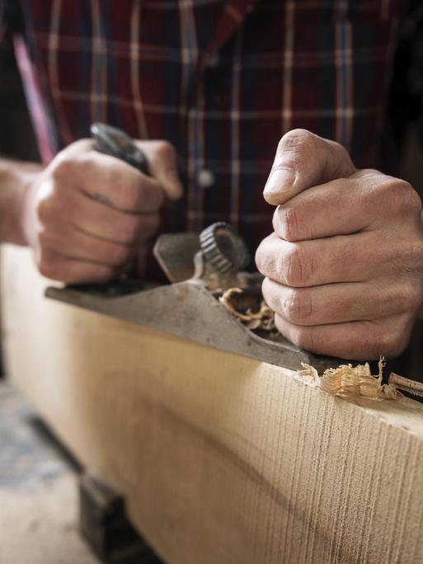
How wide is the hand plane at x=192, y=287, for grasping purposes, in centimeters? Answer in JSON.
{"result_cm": 7.1}
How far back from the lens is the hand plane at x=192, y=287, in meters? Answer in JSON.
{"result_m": 0.485}
